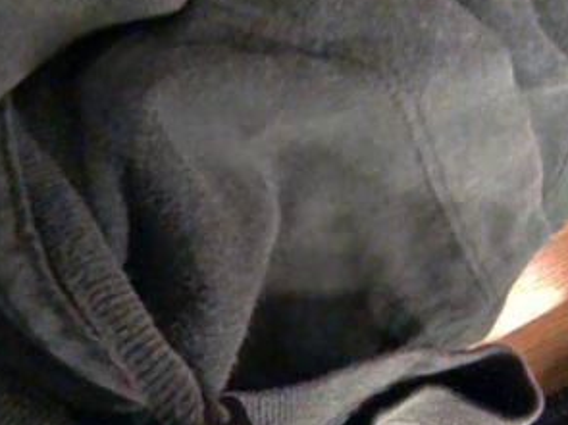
> For the log: distance between the spot at pixel column 237, row 256 and the spot at pixel column 280, row 202? Answer in mm. A rough figure will do. Tell me briefly.
Somewhere around 21 mm.
> What's the range from the camera to the spot at pixel column 468, row 252? Answer in mm. A rough figure will do. Tell me briefly.
166 mm.
> What is the depth value of the spot at pixel column 280, row 202? Answer in mm. A rough figure will do. Answer in a sentence.
It's roughly 139 mm from the lens.
